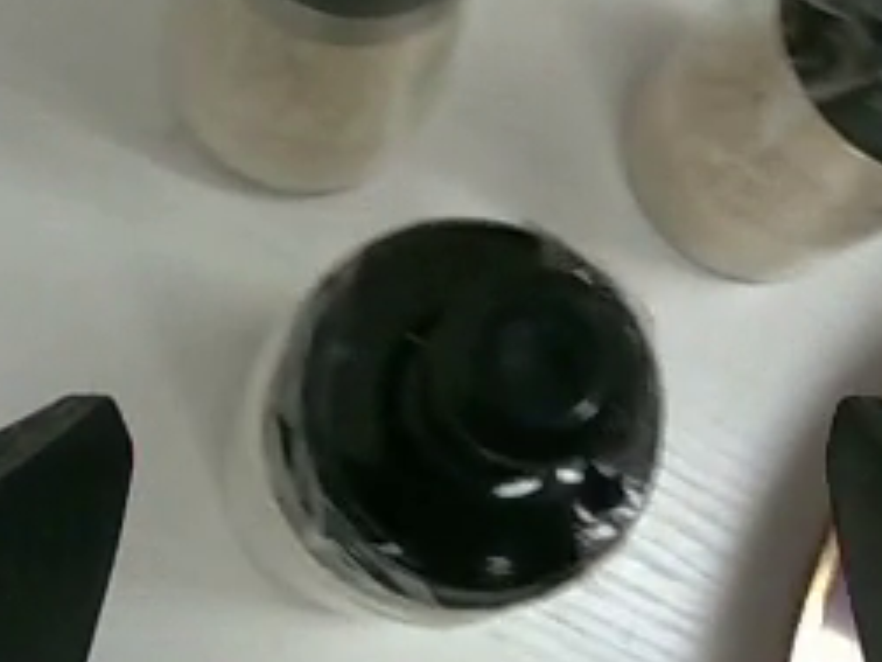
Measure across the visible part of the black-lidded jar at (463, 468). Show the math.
Physical size ≈ 5.5 cm
Opposite edges: (463, 222), (463, 611)
Size in the image = 611 - 222 = 389 px
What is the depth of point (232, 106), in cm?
27.0
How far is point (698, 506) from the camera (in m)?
0.317
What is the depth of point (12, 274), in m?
0.288
